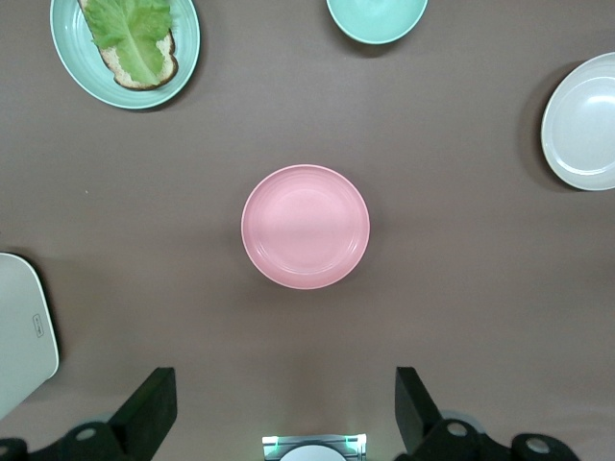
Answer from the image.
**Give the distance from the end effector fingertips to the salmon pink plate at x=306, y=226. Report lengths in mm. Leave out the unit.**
439

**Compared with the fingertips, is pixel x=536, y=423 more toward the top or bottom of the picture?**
bottom

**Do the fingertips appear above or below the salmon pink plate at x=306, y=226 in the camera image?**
below

